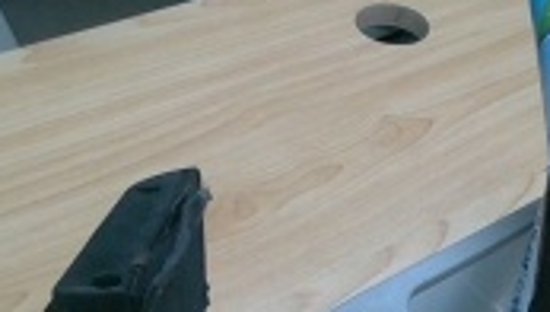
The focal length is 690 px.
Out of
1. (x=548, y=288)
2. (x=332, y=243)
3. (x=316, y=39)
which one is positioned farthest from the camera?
(x=316, y=39)

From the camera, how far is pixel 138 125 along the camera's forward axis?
37.6 centimetres

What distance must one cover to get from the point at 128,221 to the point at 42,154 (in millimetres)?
289

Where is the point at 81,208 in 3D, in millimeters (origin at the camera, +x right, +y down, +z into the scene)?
(-92, 25, 332)

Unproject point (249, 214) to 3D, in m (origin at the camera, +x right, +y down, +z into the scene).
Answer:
(-0.012, 0.029, 0.334)

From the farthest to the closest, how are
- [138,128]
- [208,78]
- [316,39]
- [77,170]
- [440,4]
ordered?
[440,4] > [316,39] > [208,78] > [138,128] > [77,170]

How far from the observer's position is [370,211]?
13.37 inches

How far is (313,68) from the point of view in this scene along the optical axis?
422 mm

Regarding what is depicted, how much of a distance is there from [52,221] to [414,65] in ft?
0.767

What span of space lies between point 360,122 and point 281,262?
0.109 meters

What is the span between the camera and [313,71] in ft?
1.372

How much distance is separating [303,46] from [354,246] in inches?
6.35

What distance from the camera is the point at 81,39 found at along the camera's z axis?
16.95 inches

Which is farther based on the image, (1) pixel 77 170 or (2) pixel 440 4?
(2) pixel 440 4

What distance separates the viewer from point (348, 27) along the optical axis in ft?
1.496

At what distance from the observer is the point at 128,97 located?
1.291 ft

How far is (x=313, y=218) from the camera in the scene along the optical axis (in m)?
0.334

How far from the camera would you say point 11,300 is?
293 millimetres

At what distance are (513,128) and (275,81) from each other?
141 millimetres

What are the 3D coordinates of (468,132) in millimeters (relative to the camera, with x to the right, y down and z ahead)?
(110, -13, 387)

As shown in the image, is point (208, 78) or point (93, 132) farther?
point (208, 78)

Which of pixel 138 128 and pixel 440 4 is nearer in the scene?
pixel 138 128

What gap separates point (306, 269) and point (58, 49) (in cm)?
21.5
